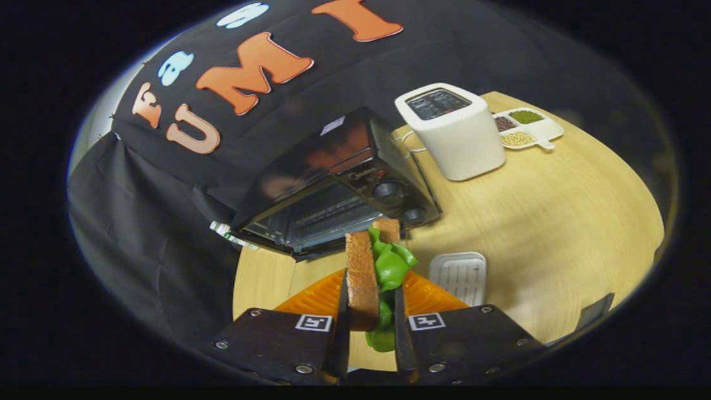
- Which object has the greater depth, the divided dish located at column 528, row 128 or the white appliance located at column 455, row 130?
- The divided dish, I'd say.
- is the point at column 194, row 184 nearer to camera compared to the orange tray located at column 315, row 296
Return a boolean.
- false
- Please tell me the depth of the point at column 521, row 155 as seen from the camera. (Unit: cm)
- It's 27.6cm away.
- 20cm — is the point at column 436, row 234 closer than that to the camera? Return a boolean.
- false
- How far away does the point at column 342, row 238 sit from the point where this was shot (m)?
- Its depth is about 0.391m.
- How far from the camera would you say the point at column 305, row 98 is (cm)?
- Depth: 63.2cm.
